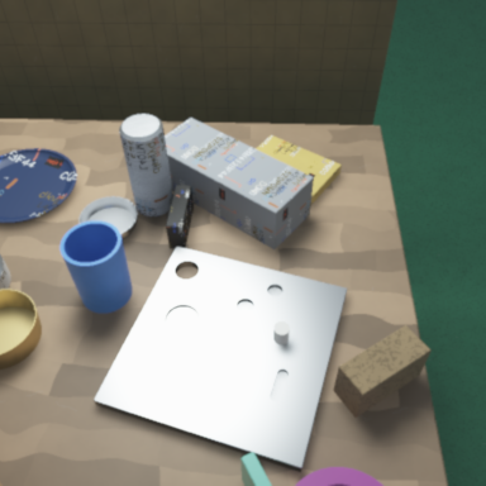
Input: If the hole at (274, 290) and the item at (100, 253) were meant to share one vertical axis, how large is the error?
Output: Around 7.9 inches.
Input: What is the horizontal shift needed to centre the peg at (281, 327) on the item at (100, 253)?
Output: Around 8.6 inches.
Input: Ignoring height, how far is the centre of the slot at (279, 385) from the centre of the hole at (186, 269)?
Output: Around 7.3 inches.
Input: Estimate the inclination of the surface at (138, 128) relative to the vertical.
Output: Around 90 deg.
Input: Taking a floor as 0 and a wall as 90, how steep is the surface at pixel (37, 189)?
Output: Around 0 deg.
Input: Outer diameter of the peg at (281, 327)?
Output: Around 0.7 inches.
